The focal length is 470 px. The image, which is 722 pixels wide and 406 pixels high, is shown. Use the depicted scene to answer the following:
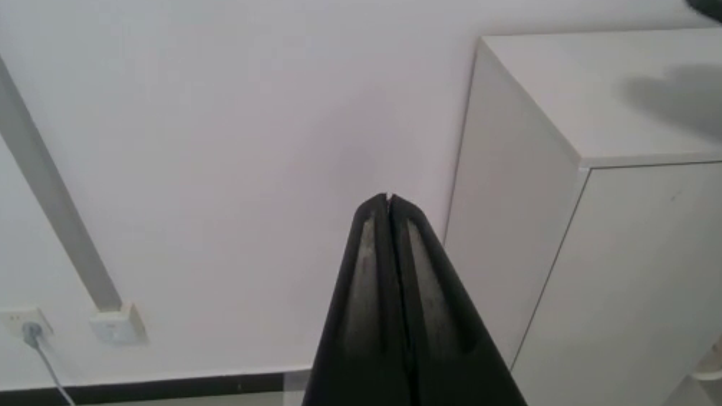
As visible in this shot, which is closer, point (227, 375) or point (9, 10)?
point (9, 10)

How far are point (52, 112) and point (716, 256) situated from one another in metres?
0.774

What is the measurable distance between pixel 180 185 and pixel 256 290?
25.6 centimetres

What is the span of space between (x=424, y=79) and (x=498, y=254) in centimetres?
24.7

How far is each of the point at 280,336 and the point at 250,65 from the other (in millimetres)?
565

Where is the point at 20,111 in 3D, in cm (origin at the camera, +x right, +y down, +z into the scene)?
(-43.2, -11.6, 59.4)

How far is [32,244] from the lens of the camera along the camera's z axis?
2.411ft

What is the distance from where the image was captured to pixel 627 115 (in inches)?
16.84

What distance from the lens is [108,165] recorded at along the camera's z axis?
0.660m

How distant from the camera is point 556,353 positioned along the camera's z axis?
1.754 feet

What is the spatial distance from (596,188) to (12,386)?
1.176 metres

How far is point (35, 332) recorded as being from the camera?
2.822 ft

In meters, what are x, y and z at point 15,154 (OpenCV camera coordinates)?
(-0.453, -0.064, 0.610)

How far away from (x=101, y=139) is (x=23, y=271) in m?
0.321

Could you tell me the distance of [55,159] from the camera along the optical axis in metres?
0.647

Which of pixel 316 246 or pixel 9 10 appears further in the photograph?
pixel 316 246

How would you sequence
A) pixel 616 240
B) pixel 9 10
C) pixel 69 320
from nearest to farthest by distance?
pixel 616 240 → pixel 9 10 → pixel 69 320

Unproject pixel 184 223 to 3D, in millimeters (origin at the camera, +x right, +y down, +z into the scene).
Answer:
(-279, 32, 738)

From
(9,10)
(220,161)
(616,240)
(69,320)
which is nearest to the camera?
(616,240)

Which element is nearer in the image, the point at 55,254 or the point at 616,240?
the point at 616,240

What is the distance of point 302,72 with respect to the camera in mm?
610

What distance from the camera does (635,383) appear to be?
2.049 ft

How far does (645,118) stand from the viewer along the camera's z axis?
1.394 ft
